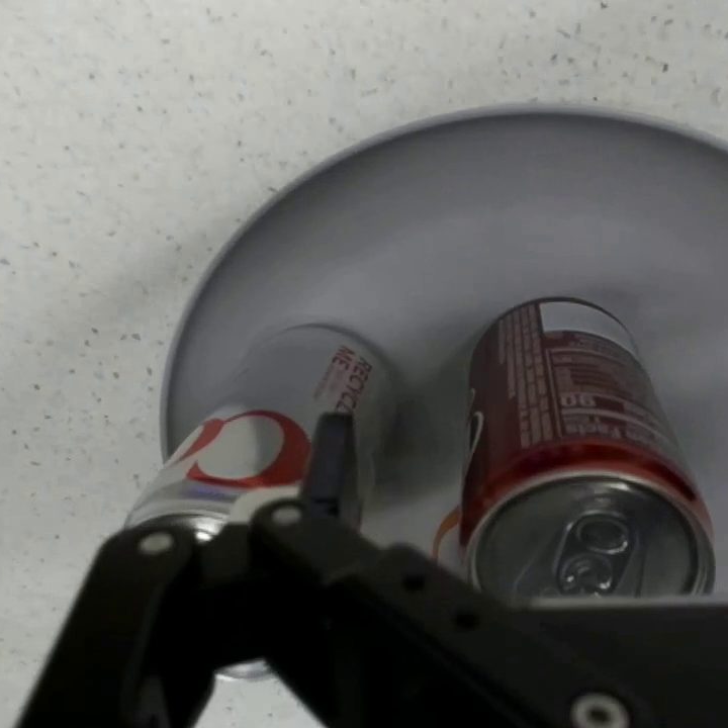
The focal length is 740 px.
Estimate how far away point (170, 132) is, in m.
0.236
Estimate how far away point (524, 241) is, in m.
0.237
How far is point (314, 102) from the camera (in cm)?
22.7
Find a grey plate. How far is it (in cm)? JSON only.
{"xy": [495, 208], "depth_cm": 23.3}
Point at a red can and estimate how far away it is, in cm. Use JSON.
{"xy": [585, 519], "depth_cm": 15.8}
